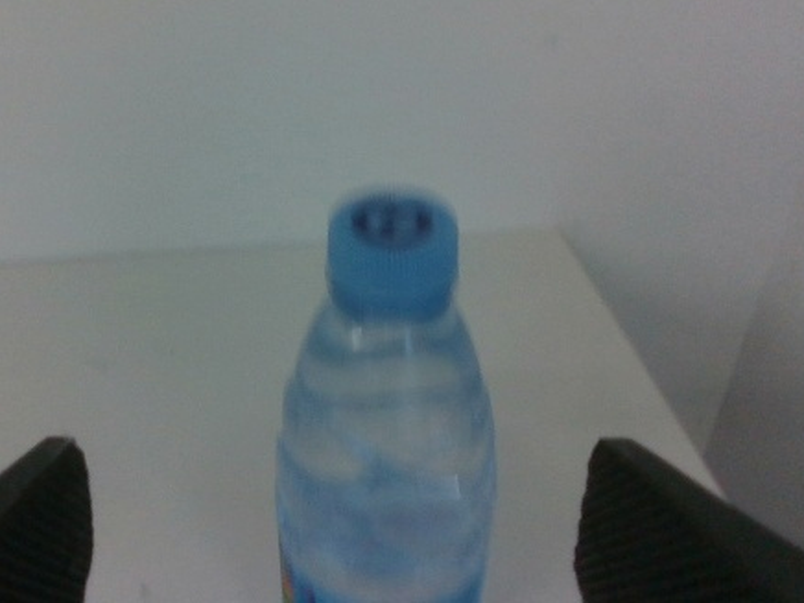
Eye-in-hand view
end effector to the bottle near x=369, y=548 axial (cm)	9.0
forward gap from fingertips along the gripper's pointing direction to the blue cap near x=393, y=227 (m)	0.098
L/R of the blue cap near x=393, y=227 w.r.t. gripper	right
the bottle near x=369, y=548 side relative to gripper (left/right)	right
